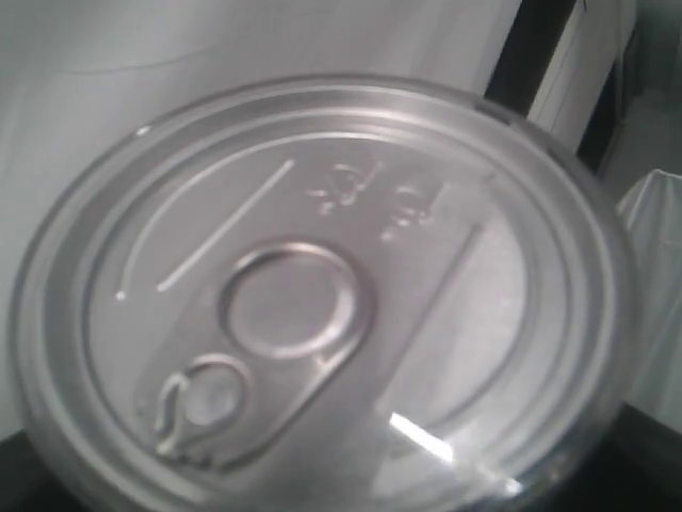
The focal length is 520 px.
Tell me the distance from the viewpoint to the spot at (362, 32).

56.3 cm

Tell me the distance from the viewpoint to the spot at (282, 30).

47.7 cm

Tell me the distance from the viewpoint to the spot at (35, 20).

31.8 cm

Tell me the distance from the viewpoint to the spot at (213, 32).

41.9 cm

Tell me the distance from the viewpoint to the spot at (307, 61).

51.0 cm

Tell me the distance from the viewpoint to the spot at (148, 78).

38.5 cm

